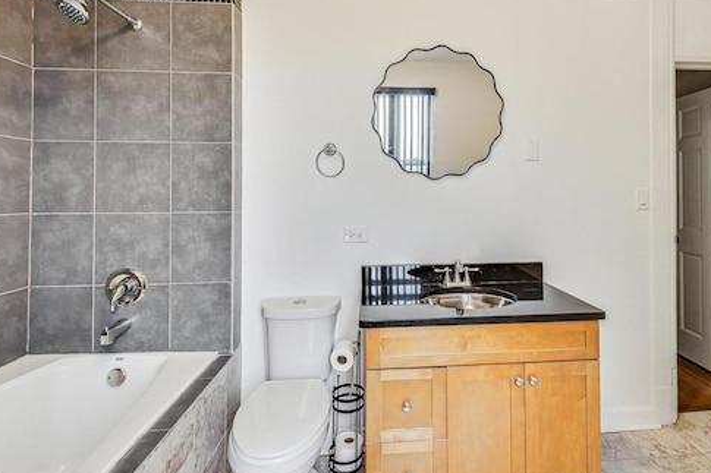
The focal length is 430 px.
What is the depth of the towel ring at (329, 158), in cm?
207.4
